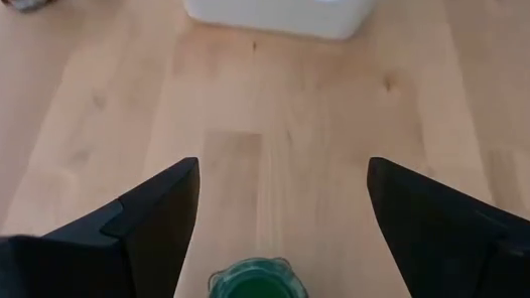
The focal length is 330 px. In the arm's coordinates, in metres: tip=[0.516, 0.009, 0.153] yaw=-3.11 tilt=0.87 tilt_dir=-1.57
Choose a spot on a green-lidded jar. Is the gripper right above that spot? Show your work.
Green-lidded jar: at (262, 277)
Spot straight below the gripper: (260, 247)
Error right in the picture ≈ -0.005 m
Error up in the picture ≈ -0.027 m
Picture right, in the arm's axes = (cos(yaw), sin(yaw)) = (cos(-3.11), sin(-3.11)) = (-1.000, -0.032)
Picture up, in the arm's axes = (-sin(yaw), cos(yaw)) = (0.032, -1.000)
Move = error right × picture right + error up × picture up = -0.005 × (-1.000, -0.032) + (-0.027) × (0.032, -1.000) = (0.004, 0.027) m
Goal = tip + move = (0.516, 0.009) + (0.004, 0.027) = (0.520, 0.036) m
Length of the move = √(0.004² + 0.027²) = 0.027 m
Lined up (within 0.02 m)? 0.027 ≥ 0.02, so no
